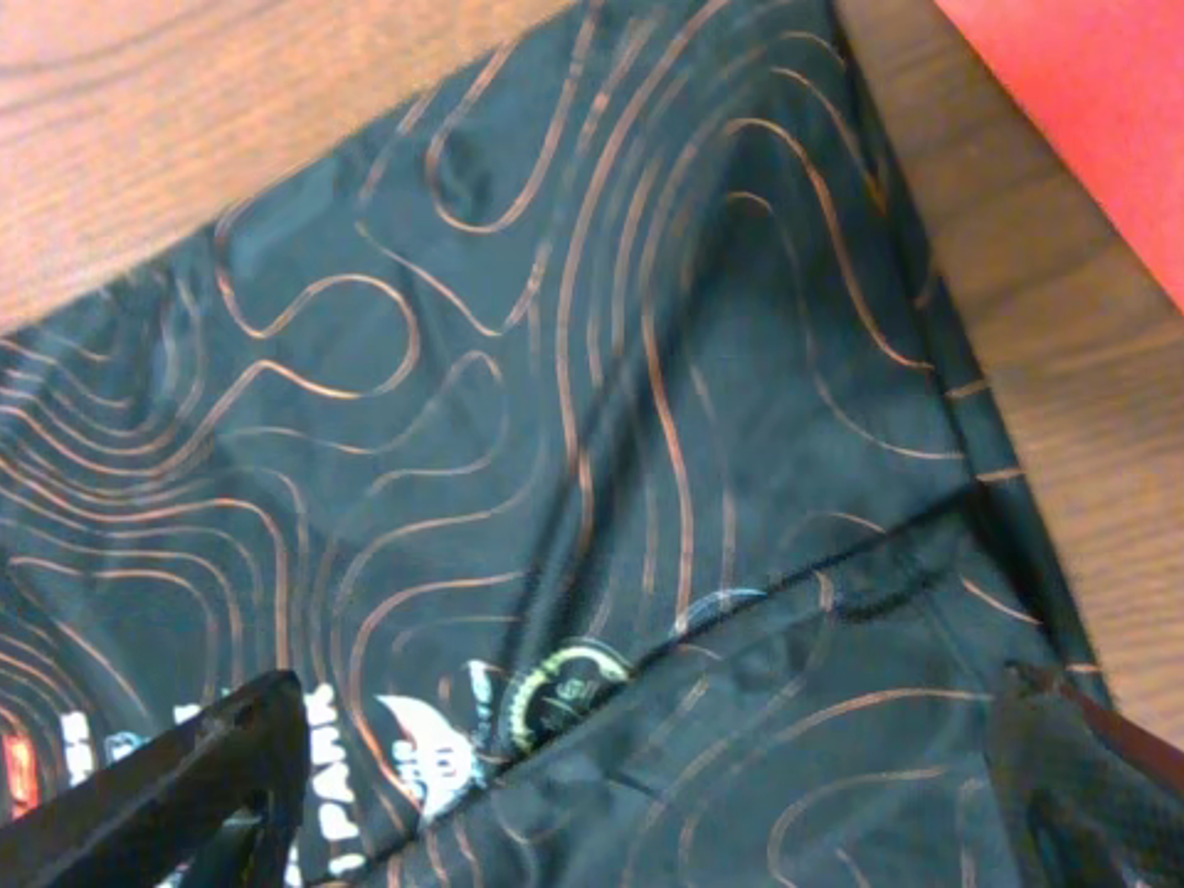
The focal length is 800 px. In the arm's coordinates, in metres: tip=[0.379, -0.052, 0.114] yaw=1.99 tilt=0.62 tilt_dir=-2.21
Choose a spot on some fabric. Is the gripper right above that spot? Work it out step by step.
Fabric: at (514, 445)
Going straight down, the gripper lands at: (796, 620)
Gap right in the picture ~ -0.085 m
Gap up in the picture ~ 0.049 m
Picture right, in the arm's axes = (cos(yaw), sin(yaw)) = (cos(1.99), sin(1.99)) = (-0.407, 0.913)
Picture up, in the arm's axes = (-sin(yaw), cos(yaw)) = (-0.913, -0.407)
Move = gap right * picture right + gap up * picture up = -0.085 * (-0.407, 0.913) + 0.049 * (-0.913, -0.407) = (-0.010, -0.098) m
Goal = tip + move = (0.379, -0.052) + (-0.010, -0.098) = (0.369, -0.150) m
Distance to move = sqrt((-0.010)**2 + (-0.098)**2) = 0.099 m
Lined up (within 0.02 m)? 0.099 >= 0.02, so no
